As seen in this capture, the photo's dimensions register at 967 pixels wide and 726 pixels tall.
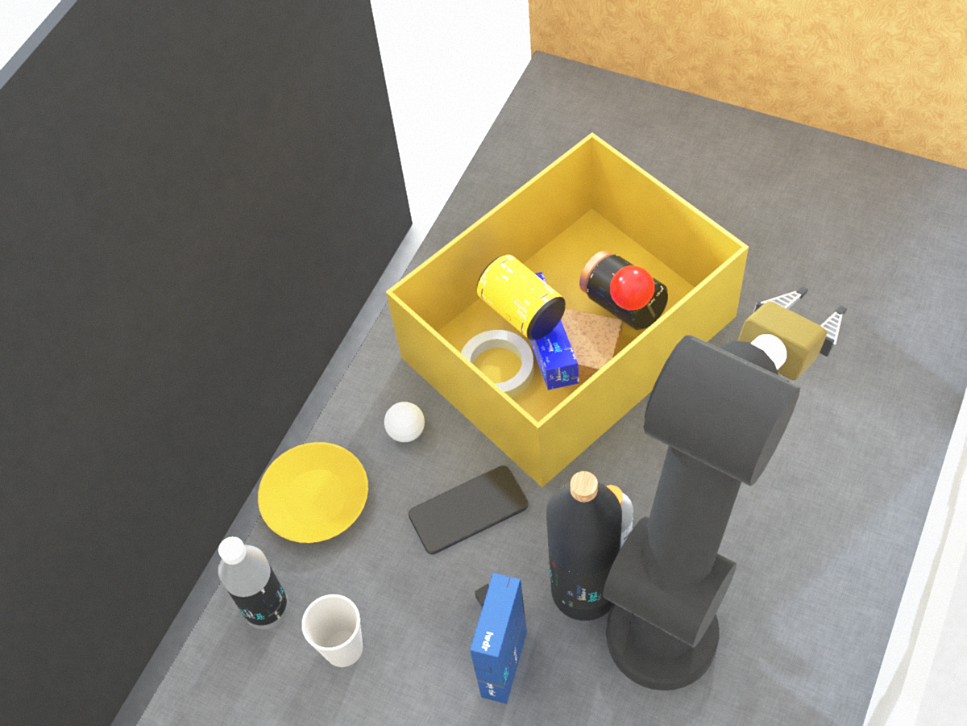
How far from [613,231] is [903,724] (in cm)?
93.1

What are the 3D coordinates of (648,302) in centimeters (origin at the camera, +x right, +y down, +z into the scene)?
(23.1, -8.4, 176.2)

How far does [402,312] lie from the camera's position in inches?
67.87

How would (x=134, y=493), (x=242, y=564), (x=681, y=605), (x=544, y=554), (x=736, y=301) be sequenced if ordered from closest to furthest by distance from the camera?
(x=681, y=605), (x=242, y=564), (x=544, y=554), (x=736, y=301), (x=134, y=493)

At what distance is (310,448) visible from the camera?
1774 millimetres

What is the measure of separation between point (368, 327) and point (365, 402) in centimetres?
89.3

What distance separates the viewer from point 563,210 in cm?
192.3

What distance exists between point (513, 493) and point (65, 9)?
2.785 ft

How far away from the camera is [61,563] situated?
1.955 meters

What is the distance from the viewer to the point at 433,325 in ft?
6.111

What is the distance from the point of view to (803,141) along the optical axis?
2.031m

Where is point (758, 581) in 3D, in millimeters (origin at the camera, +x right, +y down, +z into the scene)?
(360, 285, 1644)

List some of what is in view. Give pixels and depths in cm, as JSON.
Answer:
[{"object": "can", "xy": [520, 297], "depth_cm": 171.4}]

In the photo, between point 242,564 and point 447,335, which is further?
point 447,335

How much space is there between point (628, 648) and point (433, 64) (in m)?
1.913

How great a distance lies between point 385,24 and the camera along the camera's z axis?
3197 millimetres

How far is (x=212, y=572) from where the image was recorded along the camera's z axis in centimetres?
243.3

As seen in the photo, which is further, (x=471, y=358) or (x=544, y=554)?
(x=471, y=358)
